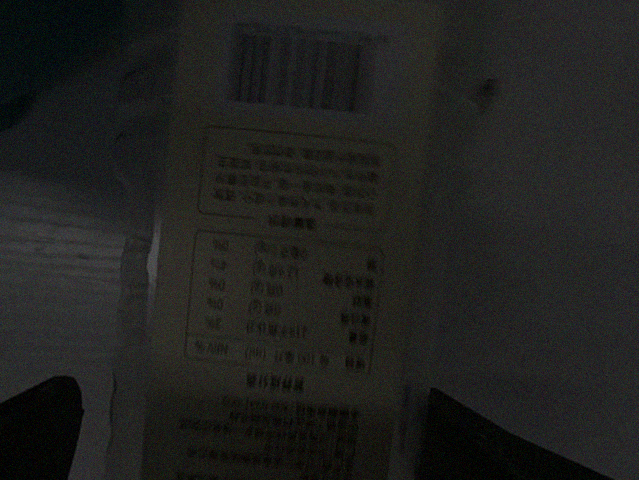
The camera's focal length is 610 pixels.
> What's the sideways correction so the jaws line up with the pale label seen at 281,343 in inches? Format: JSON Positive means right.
{"right_in": 0.4}
